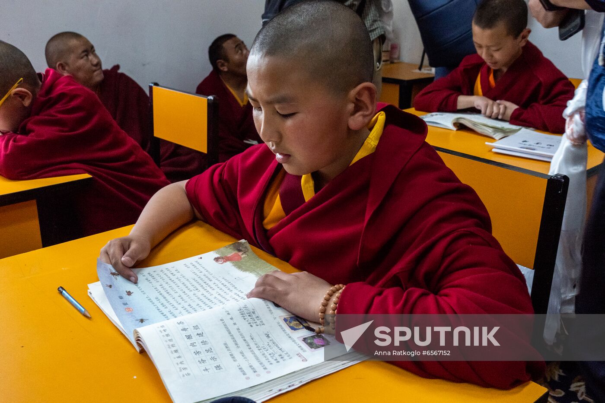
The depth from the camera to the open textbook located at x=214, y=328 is 93.7 cm.
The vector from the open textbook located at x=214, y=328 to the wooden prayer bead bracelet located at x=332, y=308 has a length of 14.0 cm.
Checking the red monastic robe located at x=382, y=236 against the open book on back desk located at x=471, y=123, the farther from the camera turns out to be the open book on back desk.
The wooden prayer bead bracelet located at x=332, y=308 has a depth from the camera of 94.7 cm.
